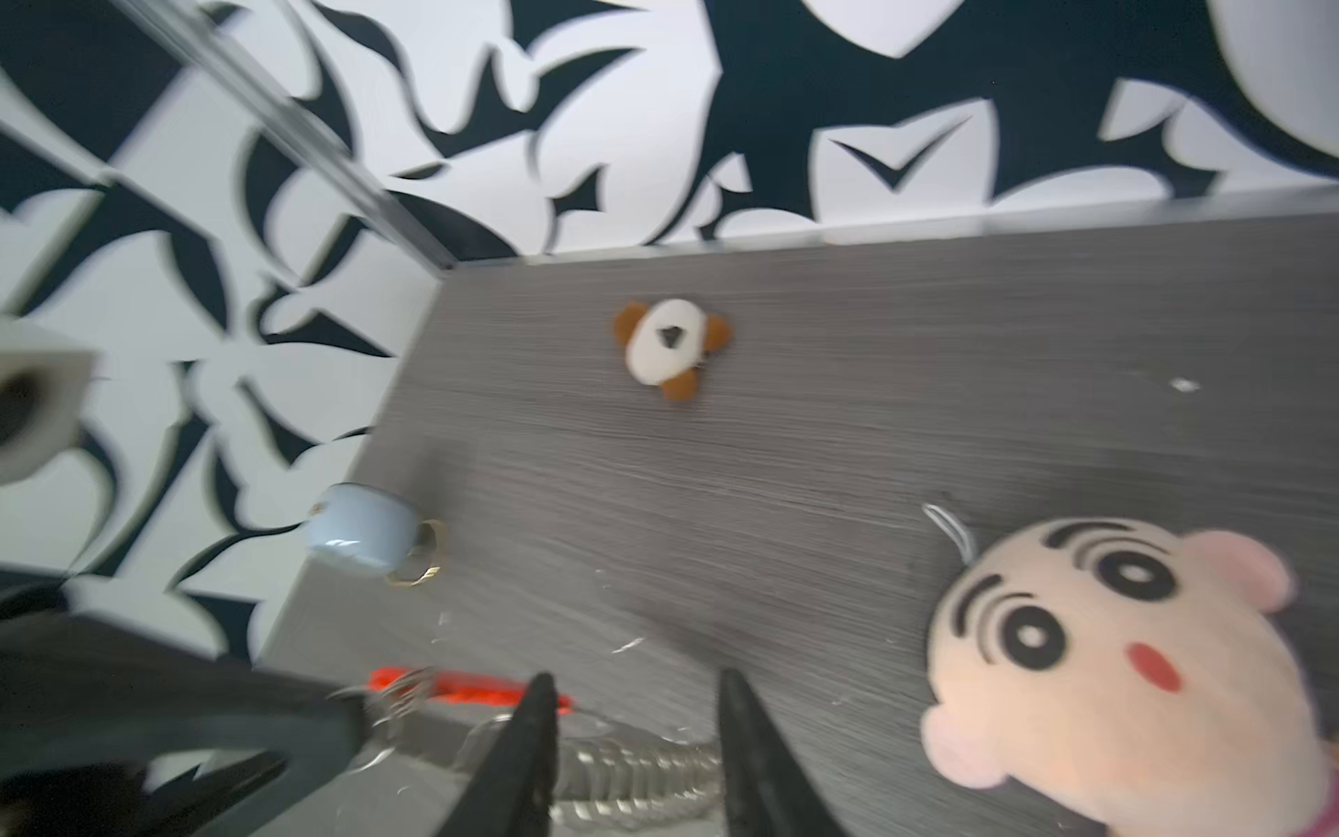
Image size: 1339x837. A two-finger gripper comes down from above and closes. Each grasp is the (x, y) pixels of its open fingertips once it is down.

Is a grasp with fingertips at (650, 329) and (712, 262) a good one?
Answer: No

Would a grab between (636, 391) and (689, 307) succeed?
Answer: Yes

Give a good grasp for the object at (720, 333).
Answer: [[668, 406], [727, 316]]

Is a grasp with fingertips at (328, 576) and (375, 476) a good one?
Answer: Yes

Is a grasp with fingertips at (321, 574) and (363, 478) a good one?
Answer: Yes

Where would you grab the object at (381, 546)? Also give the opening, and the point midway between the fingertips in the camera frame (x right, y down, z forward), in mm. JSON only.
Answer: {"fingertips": [[337, 573], [378, 478]], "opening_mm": 80, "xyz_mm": [-247, 83, 412]}

